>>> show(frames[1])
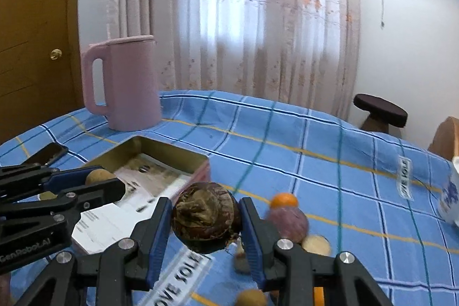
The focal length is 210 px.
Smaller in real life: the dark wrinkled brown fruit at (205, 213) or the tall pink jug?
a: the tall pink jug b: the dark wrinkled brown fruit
b
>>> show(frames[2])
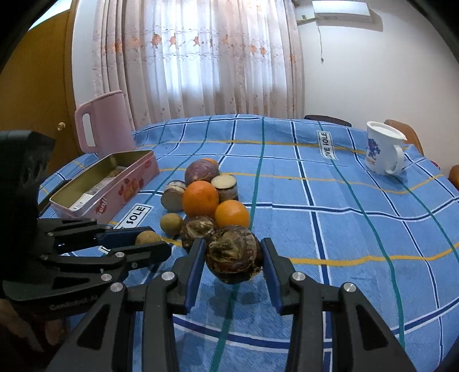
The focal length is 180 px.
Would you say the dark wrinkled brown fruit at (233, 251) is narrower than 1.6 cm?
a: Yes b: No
b
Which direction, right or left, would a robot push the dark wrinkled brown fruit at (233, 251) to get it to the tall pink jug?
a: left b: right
a
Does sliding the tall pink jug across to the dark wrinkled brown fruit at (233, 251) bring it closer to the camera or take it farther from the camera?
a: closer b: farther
a
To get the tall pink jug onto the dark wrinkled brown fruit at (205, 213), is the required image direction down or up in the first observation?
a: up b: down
b
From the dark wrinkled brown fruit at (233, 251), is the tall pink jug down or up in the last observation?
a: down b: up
b
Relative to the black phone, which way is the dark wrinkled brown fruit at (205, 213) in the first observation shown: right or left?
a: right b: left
a
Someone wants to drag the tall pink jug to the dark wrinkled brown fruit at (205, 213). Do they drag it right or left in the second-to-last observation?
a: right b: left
a
